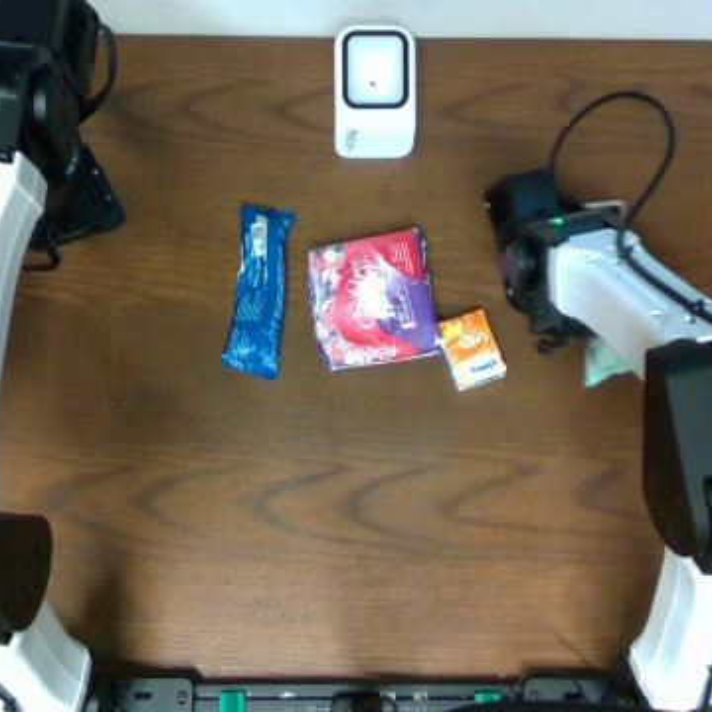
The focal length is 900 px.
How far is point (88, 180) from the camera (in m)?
0.643
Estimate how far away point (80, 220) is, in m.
0.637
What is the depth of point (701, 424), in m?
0.502
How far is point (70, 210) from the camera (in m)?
0.636
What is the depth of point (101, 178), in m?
0.668
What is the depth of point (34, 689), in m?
0.600
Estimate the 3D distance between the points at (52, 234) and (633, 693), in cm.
56.1
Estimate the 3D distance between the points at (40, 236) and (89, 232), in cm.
3.7
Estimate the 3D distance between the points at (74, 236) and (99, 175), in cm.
5.7
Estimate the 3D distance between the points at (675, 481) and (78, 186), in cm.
43.9
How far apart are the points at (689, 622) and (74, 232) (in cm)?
49.4
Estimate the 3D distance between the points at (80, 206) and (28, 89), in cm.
19.1
